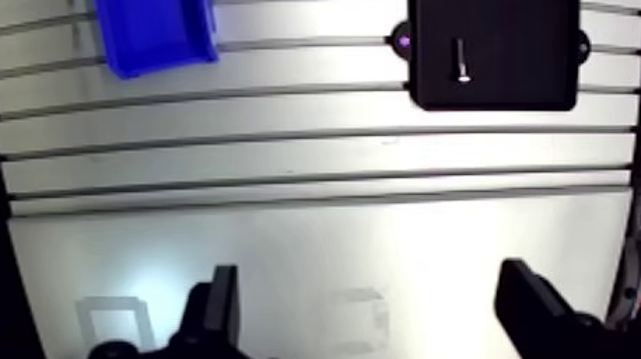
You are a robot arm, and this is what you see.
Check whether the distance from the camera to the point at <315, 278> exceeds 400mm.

yes

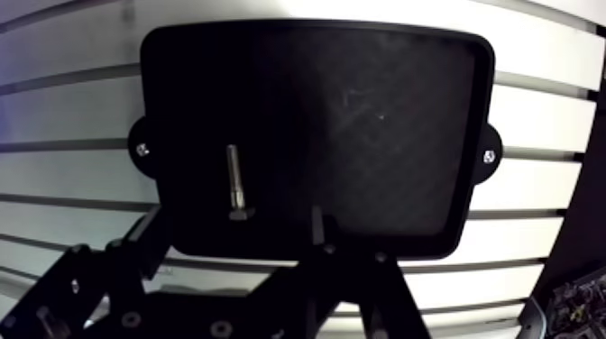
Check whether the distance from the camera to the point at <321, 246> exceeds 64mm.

yes

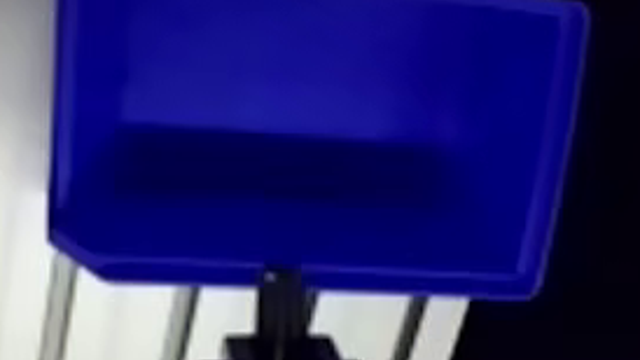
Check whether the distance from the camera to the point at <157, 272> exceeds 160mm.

yes

